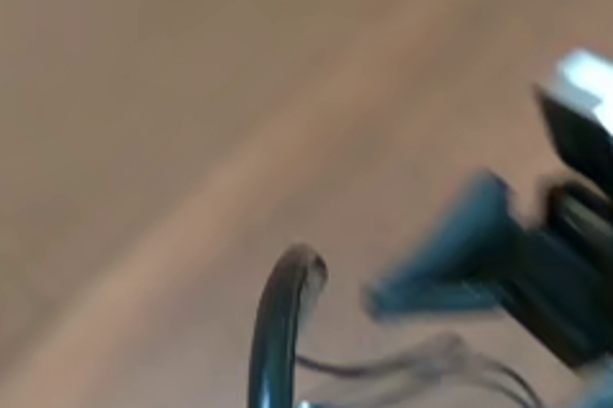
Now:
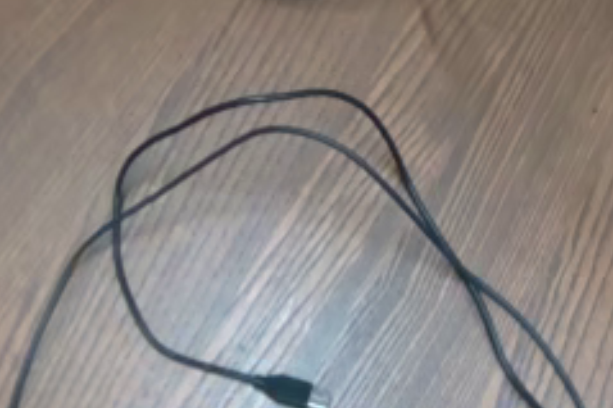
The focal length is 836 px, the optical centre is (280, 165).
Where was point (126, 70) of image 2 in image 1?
[319, 332]
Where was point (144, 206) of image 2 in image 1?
out of view
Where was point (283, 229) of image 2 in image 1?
out of view
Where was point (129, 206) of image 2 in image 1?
out of view
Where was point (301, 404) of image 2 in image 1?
out of view
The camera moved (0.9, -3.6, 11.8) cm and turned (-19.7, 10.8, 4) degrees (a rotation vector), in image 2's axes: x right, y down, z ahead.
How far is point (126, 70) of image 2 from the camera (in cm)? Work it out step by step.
Same point in image 1: (319, 332)
Lens distortion: small
Without the rotation = (319, 332) rotated by (19.7, -10.8, -4) degrees = (161, 44)
Shift in x = 161 - 126 = 35 px
Pixels from centre = 161 - 280 = -119 px
Depth = (focal length * move right - pixels from centre * move ahead) / shift = (836 * 0.9 - (-119) * 11.8) / 35 = (752.4 - (-1404.2)) / 35 = 2156.6 / 35 = 61.6 cm
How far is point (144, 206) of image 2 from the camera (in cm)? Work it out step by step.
Same point in image 1: out of view, so can't triangulate
Estimated depth ~ 56.8 cm
